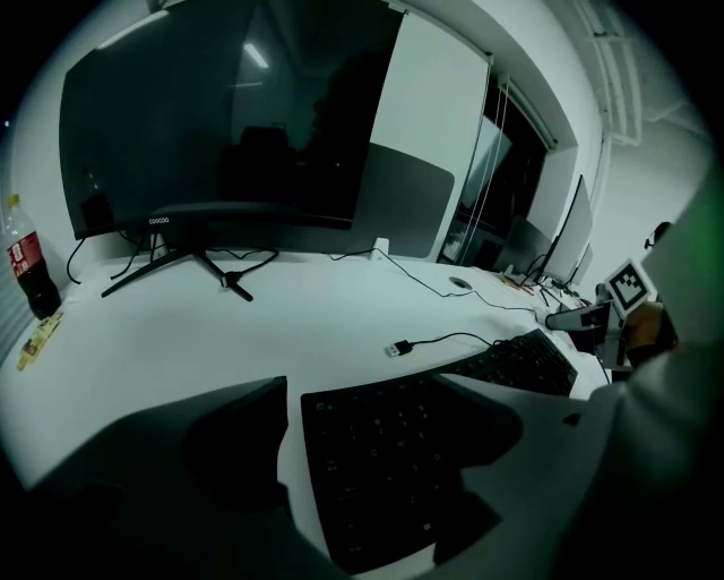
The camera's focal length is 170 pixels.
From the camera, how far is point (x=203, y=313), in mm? 178
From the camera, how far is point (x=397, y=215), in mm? 375
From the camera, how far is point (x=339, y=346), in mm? 192
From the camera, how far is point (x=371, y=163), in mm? 295
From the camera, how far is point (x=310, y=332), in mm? 200
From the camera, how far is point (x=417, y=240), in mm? 430
